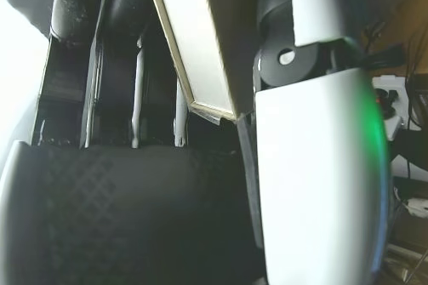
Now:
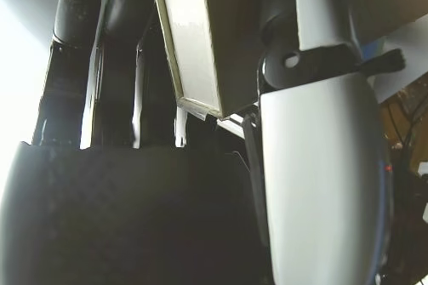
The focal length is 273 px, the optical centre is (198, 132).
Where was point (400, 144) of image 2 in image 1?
hidden
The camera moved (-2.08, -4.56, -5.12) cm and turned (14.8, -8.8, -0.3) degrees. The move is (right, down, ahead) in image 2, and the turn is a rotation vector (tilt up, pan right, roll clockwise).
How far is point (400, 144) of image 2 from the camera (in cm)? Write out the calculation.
Match in image 1: hidden, so can't triangulate
Estimated depth ≈ 76.9 cm
